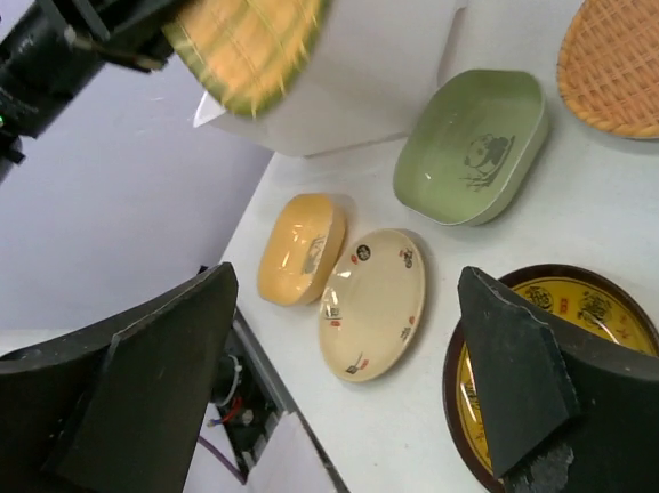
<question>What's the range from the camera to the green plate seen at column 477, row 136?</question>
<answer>426 mm</answer>
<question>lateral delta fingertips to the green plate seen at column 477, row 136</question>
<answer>right by 111 mm</answer>
